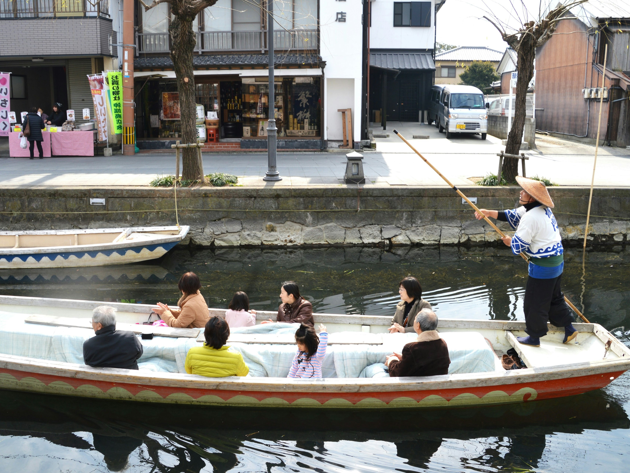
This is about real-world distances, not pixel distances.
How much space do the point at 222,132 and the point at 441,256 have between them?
458 inches

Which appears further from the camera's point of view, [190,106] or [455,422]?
[190,106]

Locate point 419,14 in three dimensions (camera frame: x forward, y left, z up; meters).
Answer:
(28.58, -5.15, 10.95)

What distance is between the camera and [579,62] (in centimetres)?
2330

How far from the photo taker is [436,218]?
12525mm

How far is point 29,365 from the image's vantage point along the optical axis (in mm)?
5655

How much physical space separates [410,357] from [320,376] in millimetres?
895

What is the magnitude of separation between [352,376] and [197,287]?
6.53 feet

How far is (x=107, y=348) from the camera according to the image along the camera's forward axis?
555 centimetres

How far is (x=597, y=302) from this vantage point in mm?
9068

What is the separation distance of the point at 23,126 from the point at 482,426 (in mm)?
16670

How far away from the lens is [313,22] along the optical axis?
1978 centimetres

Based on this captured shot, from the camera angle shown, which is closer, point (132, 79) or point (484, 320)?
point (484, 320)

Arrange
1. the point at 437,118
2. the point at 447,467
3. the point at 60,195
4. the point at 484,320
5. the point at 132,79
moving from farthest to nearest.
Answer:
the point at 437,118, the point at 132,79, the point at 60,195, the point at 484,320, the point at 447,467

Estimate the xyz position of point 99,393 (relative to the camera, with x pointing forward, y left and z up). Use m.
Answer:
(5.87, 2.22, -1.61)

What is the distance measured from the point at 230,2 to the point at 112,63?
4567 millimetres

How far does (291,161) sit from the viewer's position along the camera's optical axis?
56.6ft

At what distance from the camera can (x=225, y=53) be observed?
64.6ft

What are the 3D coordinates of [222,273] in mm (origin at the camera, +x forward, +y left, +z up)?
(10702, 1722, -693)

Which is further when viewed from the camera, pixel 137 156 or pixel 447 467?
pixel 137 156

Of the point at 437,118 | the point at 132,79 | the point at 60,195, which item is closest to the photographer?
the point at 60,195

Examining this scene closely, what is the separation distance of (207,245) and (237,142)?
8.66 m

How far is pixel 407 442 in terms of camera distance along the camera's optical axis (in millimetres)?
5480
